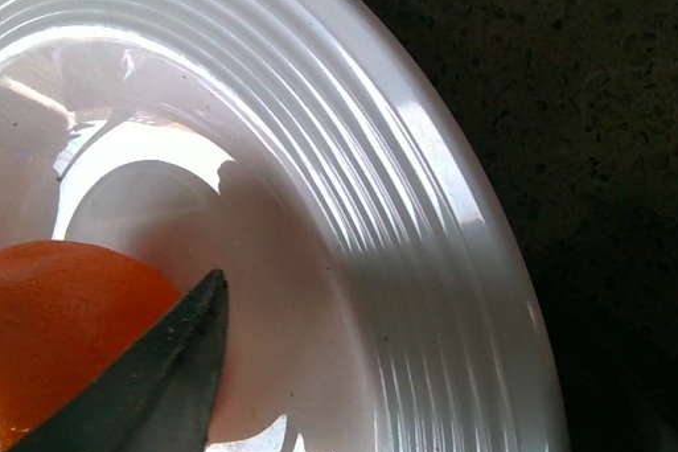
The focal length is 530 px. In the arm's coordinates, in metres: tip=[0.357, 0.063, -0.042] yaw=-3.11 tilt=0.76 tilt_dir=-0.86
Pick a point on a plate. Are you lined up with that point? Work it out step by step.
Plate: pixel (150, 83)
Where the gripper would land if lowered vertically: (378, 288)
Gap right in the image ≈ -0.054 m
Gap up in the image ≈ 0.043 m
Image right, in the arm's axes = (cos(yaw), sin(yaw)) = (cos(-3.11), sin(-3.11)) = (-1.000, -0.032)
Image up, in the arm's axes = (-sin(yaw), cos(yaw)) = (0.032, -1.000)
Move = gap right × image right + gap up × image up = -0.054 × (-1.000, -0.032) + 0.043 × (0.032, -1.000) = (0.055, -0.041) m
Target = tip + move = (0.357, 0.063) + (0.055, -0.041) = (0.412, 0.022) m
Length of the move = √(0.055² + (-0.041)²) = 0.069 m
Lined up (within 0.02 m)? 0.069 ≥ 0.02, so no
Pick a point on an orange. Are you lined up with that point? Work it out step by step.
Orange: pixel (21, 325)
Where the gripper would land if lowered vertically: (378, 288)
Gap right in the image ≈ -0.057 m
Gap up in the image ≈ -0.008 m
Image right, in the arm's axes = (cos(yaw), sin(yaw)) = (cos(-3.11), sin(-3.11)) = (-1.000, -0.032)
Image up, in the arm's axes = (-sin(yaw), cos(yaw)) = (0.032, -1.000)
Move = gap right × image right + gap up × image up = -0.057 × (-1.000, -0.032) + (-0.008) × (0.032, -1.000) = (0.057, 0.010) m
Target = tip + move = (0.357, 0.063) + (0.057, 0.010) = (0.414, 0.073) m
Length of the move = √(0.057² + 0.010²) = 0.058 m
Lined up (within 0.02 m)? 0.058 ≥ 0.02, so no
